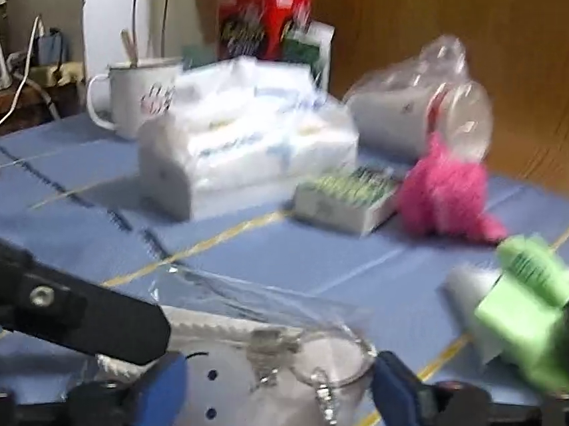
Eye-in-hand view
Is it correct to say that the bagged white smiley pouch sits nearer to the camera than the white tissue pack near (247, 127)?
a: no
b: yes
b
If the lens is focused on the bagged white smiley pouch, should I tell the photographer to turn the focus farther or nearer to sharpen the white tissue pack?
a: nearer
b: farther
b
